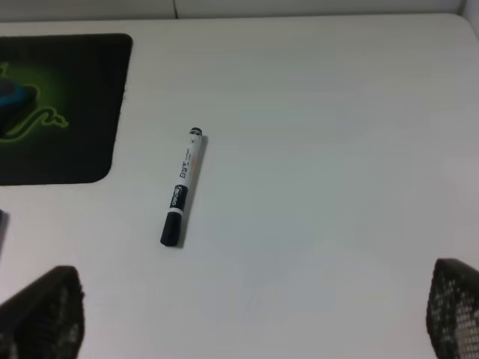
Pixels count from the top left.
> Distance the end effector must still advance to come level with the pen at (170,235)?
About 281 mm
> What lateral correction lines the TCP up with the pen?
Left 68 mm
